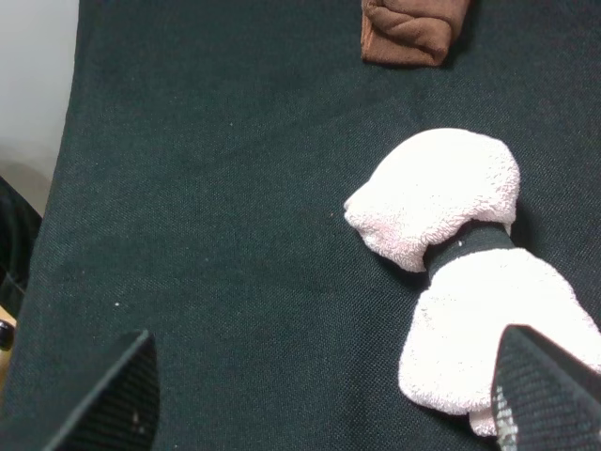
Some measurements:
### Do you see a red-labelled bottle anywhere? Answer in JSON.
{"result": false}

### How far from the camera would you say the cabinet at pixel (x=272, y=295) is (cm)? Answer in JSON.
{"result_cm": null}

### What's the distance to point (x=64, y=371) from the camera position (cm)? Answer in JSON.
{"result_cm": 38.1}

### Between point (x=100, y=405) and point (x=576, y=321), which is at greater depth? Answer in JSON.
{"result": "point (x=576, y=321)"}

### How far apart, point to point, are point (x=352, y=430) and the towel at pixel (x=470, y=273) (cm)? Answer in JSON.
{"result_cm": 11.7}

